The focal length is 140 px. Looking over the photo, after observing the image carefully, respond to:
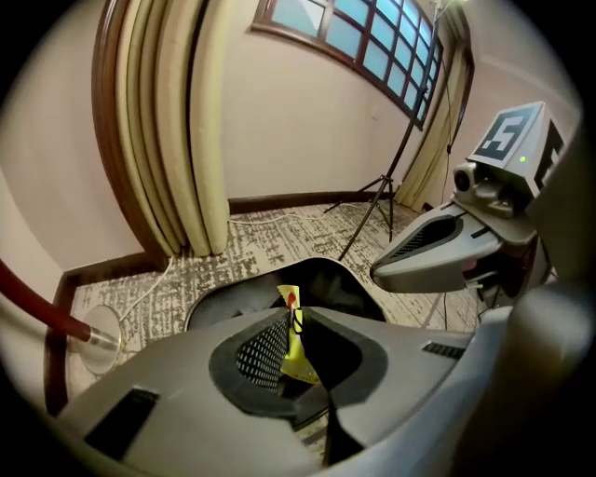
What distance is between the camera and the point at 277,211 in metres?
0.89

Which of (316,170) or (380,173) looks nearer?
(316,170)

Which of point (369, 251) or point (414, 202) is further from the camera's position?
point (414, 202)

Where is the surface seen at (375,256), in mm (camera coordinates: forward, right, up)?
(763, 484, -125)

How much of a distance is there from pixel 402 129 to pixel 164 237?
1793 mm

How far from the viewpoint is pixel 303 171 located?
81.9 cm

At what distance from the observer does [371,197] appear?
129.7 cm

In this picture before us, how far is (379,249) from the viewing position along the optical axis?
82.0cm

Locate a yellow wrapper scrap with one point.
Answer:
(295, 361)

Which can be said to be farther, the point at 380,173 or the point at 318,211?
the point at 380,173

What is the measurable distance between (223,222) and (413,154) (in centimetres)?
196.6

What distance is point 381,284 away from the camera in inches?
3.81

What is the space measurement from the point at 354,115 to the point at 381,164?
58.1 cm

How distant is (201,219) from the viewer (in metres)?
0.44

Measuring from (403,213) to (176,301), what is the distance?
195.4 cm

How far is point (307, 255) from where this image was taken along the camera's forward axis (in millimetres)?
674

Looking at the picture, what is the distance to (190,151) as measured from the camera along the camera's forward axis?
0.30 meters

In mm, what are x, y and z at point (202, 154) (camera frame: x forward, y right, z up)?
(302, -242, 215)
